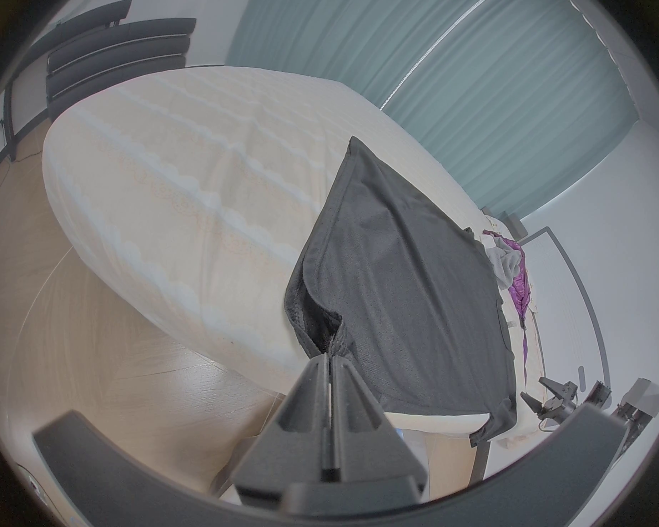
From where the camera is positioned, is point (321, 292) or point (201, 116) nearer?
point (321, 292)

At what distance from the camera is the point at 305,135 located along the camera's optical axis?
0.884 ft

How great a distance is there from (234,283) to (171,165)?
13.4 cm

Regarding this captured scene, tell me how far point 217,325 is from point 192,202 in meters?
0.103

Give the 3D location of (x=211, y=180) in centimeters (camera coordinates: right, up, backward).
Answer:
(-11.0, 7.8, -14.6)

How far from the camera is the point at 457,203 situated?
0.675m

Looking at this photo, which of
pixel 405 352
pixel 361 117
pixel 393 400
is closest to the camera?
pixel 393 400

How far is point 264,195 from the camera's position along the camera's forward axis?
172 mm

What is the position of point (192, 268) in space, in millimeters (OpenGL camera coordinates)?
(-99, -3, -116)

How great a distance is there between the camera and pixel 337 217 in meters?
0.203

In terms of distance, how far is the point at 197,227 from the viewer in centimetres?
12.5

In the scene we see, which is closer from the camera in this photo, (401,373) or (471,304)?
(401,373)

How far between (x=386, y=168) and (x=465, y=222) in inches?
18.25

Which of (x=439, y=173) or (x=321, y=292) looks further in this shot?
(x=439, y=173)

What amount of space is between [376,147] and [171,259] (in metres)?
0.489

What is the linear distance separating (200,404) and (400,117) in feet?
6.480

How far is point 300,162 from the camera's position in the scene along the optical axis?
8.87 inches

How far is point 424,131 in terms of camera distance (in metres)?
1.215

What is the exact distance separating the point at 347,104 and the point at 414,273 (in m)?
0.686

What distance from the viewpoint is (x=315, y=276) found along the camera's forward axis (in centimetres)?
15.3

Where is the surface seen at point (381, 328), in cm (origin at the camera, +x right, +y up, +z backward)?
(5.0, -6.2, -16.8)

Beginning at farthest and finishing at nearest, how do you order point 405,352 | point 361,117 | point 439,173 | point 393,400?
1. point 439,173
2. point 361,117
3. point 405,352
4. point 393,400

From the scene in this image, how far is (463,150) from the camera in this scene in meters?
1.189
